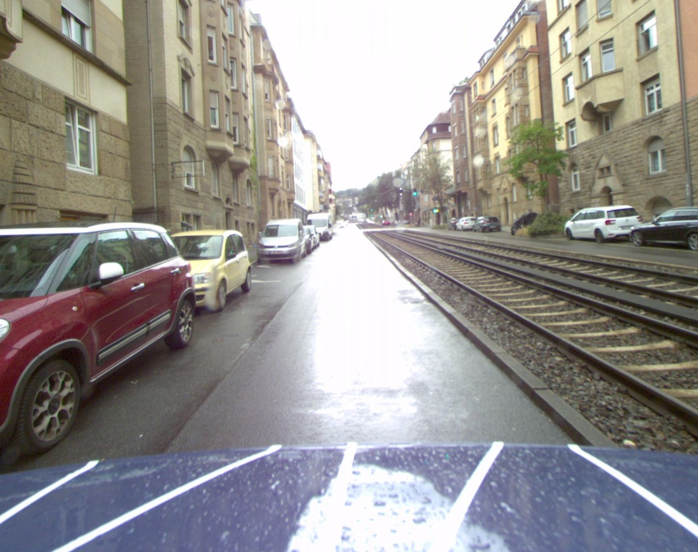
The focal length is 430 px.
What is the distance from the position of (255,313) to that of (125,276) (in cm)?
416

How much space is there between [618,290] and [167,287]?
836cm

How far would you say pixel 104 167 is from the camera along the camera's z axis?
11.8 metres

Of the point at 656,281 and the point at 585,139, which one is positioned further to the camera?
the point at 585,139

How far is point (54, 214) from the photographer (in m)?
9.93

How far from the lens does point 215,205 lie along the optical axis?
2152 centimetres

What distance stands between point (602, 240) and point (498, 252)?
192 inches

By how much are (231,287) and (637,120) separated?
24976 mm

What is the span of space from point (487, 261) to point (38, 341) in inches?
543

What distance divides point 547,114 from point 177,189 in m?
31.7

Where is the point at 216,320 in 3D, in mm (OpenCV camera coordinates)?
(-2424, 768, 8080)

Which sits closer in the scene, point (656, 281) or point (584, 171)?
point (656, 281)

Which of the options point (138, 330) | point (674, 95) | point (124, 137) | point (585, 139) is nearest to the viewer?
point (138, 330)

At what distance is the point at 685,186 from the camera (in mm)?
20407

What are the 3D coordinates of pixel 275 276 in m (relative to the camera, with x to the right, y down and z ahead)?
(-2.39, -0.04, 14.10)

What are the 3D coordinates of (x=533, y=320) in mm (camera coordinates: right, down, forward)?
(3134, 719, 7473)

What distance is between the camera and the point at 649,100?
22.3 m

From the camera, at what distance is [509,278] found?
10.9 m

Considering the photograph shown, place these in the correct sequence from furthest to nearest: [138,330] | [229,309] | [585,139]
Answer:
1. [585,139]
2. [229,309]
3. [138,330]

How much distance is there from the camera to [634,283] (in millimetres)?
10226

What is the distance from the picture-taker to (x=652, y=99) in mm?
22370

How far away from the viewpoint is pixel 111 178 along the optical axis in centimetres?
1213
